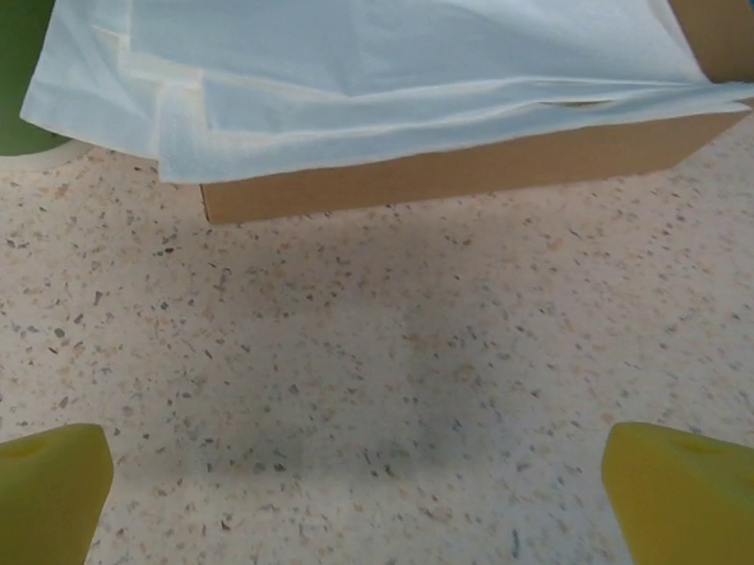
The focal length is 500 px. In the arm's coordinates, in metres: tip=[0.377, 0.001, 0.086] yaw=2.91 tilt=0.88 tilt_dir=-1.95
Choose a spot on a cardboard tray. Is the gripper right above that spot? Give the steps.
Cardboard tray: pixel (709, 3)
Going straight down, the gripper lands at: (312, 461)
Error right in the picture ≈ 0.154 m
Error up in the picture ≈ 0.174 m
Picture right, in the arm's axes = (cos(yaw), sin(yaw)) = (cos(2.91), sin(2.91)) = (-0.973, 0.230)
Picture up, in the arm's axes = (-sin(yaw), cos(yaw)) = (-0.230, -0.973)
Move = error right × picture right + error up × picture up = 0.154 × (-0.973, 0.230) + 0.174 × (-0.230, -0.973) = (-0.190, -0.134) m
Target = tip + move = (0.377, 0.001) + (-0.190, -0.134) = (0.187, -0.133) m
Length of the move = √((-0.190)² + (-0.134)²) = 0.232 m
Lined up (within 0.02 m)? 0.232 ≥ 0.02, so no
